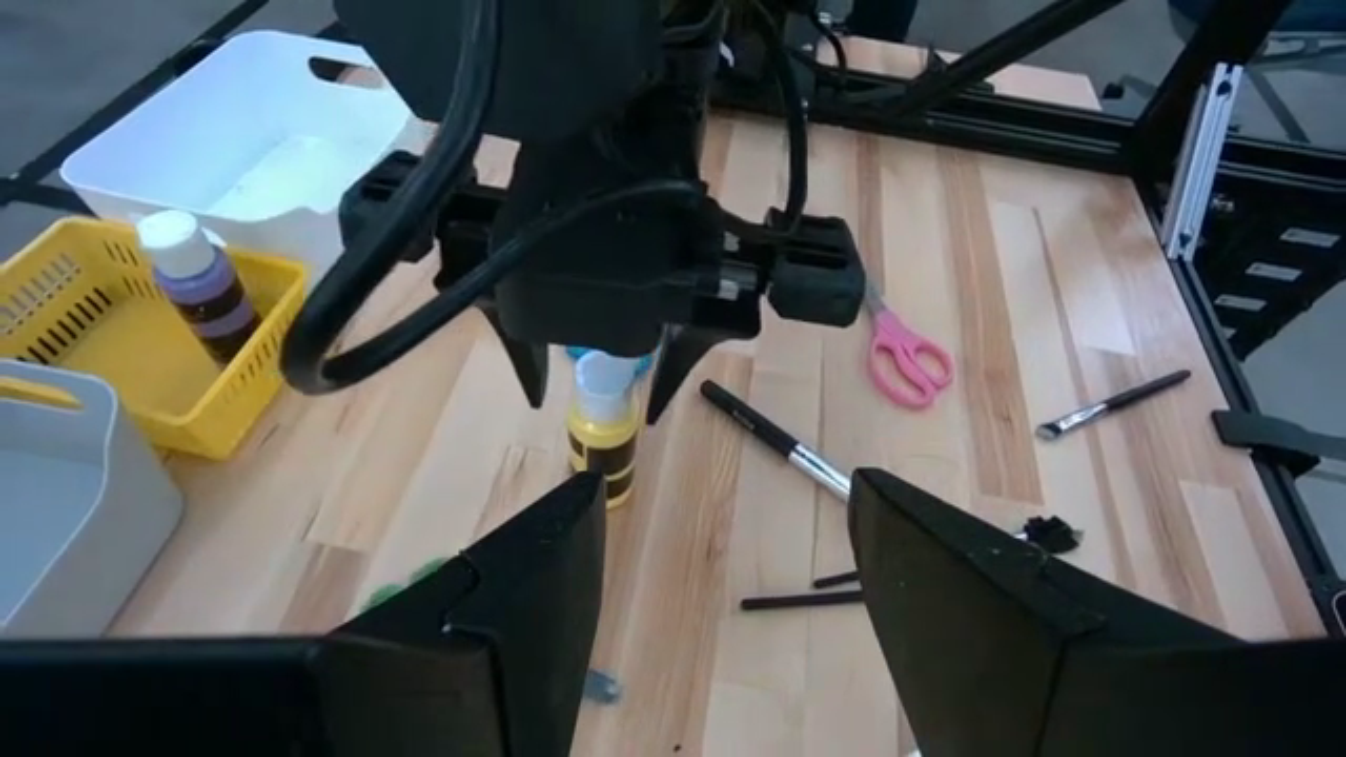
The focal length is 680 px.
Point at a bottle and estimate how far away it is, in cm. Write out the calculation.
Location: (198, 282)
Opposite edges: (170, 302), (227, 259)
Size in pixels = √((227 - 170)² + (302 - 259)²) = 71 px
True size ≈ 3.5 cm
Distance from the camera = focal length × true size / size in pixels = 680 × 3.5 / 71 = 33.5 cm
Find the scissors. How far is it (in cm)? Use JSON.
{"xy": [899, 345], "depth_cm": 45.2}
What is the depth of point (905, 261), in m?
0.513
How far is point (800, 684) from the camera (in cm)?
31.9
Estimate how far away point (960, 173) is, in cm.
59.4
